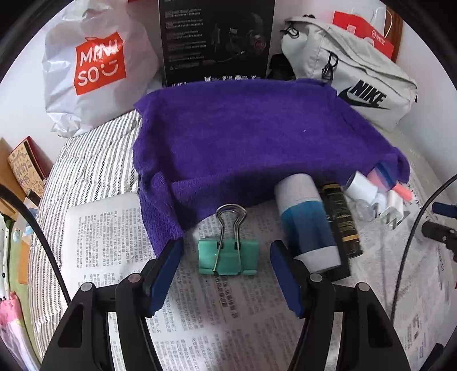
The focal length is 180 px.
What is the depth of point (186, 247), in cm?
13.0
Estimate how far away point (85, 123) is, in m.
0.215
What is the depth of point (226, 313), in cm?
10.3
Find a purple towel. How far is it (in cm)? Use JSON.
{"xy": [213, 144], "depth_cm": 18.9}
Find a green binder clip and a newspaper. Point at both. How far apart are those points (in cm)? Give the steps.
Green binder clip: at (226, 256), depth ~ 11.3 cm
Newspaper: at (211, 322), depth ~ 9.8 cm
Offset in the image plane ~ 4.7 cm
Depth offset = 11.3 - 9.8 = 1.5 cm
Straight-line distance = sqrt(offset in the image plane**2 + depth offset**2) = sqrt(4.7**2 + 1.5**2) = 4.9 cm
